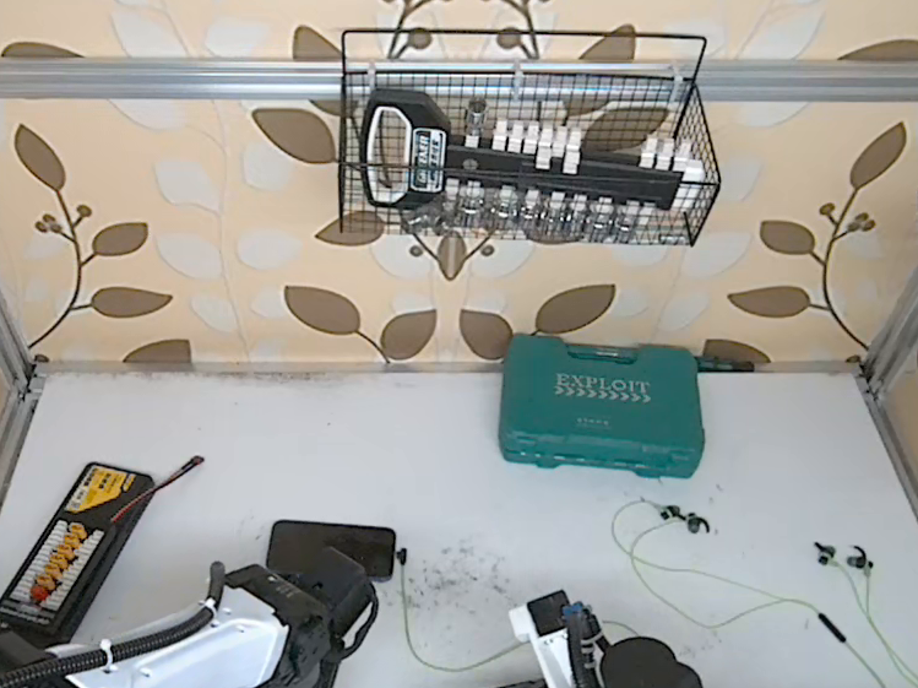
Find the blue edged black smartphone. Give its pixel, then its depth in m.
(363, 546), 1.069 m
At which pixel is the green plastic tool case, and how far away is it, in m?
(563, 401), 1.141 m
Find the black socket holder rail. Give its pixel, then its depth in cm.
(407, 152), 86.0 cm
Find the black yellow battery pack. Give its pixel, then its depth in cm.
(47, 602), 95.8 cm
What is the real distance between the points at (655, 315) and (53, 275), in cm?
79.1
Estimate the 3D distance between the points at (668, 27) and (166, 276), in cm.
64.9
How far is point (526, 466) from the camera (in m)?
1.12
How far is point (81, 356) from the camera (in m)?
1.27
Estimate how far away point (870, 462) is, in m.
1.14
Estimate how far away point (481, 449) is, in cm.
114.7
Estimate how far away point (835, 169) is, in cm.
103.6
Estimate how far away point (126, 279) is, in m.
1.16
